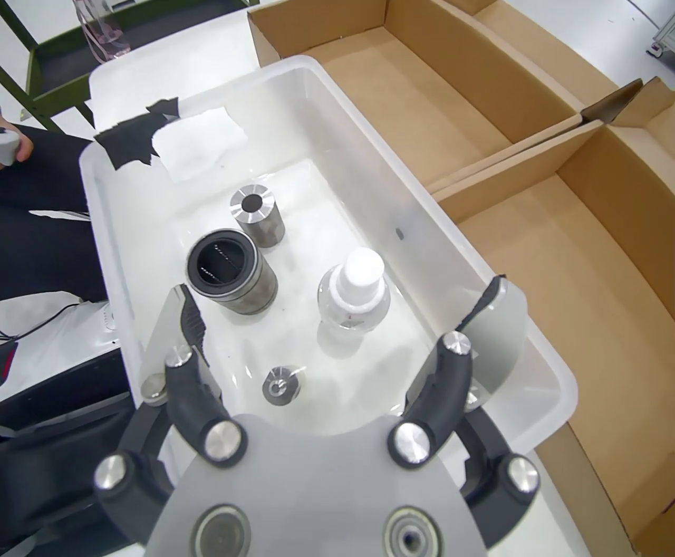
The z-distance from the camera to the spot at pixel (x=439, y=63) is 12.3 inches.
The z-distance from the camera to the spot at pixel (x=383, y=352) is 8.4 inches.
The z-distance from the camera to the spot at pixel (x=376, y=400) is 7.9 inches.
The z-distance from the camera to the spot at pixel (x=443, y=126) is 11.4 inches.
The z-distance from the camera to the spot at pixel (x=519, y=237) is 9.4 inches.
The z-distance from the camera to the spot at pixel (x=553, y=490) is 6.6 inches.
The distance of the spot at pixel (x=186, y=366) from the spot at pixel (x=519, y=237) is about 11.4 inches.
